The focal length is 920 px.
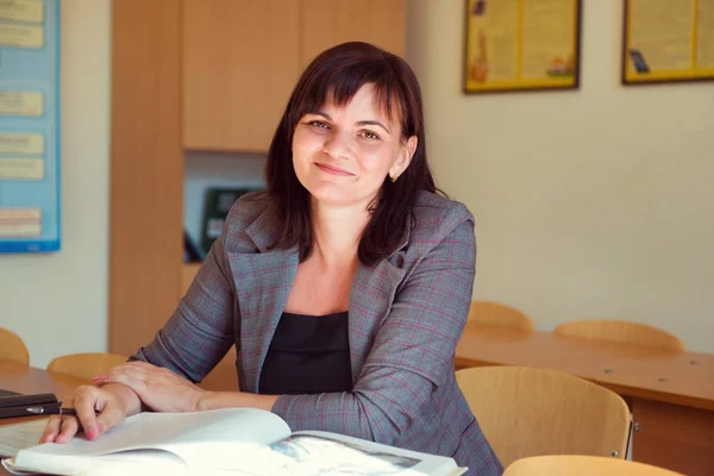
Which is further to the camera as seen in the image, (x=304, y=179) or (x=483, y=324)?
(x=483, y=324)

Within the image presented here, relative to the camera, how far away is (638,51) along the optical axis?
12.5 ft

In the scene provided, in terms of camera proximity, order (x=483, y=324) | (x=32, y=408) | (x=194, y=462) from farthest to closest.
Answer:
(x=483, y=324), (x=32, y=408), (x=194, y=462)

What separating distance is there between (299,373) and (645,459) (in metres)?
1.26

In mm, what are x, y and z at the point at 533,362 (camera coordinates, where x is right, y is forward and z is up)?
(548, 2842, -386)

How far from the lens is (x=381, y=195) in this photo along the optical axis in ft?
6.08

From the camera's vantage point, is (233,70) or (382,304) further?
(233,70)

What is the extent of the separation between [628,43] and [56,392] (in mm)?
2828

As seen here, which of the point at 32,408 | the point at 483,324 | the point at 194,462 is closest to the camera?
the point at 194,462

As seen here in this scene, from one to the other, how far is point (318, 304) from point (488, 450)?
0.43m

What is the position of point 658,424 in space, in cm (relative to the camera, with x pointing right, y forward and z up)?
(82, 250, -51)

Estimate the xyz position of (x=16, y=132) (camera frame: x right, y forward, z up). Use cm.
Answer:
(-137, 369, 42)

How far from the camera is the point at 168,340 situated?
6.12 feet

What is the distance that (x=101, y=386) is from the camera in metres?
1.63

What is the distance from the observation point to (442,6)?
4.56 m

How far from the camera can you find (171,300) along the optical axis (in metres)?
3.95

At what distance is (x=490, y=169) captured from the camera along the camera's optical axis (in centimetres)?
436

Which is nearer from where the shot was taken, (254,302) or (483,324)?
(254,302)

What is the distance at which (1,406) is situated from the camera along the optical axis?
5.33ft

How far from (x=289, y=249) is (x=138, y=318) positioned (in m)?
2.24

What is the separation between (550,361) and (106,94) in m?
2.19

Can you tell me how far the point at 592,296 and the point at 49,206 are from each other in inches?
91.8

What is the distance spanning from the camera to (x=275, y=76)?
4105 mm
